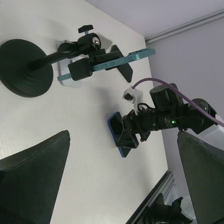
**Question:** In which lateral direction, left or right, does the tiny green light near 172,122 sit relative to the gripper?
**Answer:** right

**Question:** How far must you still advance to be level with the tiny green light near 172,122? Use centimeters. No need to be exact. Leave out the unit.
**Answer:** 21

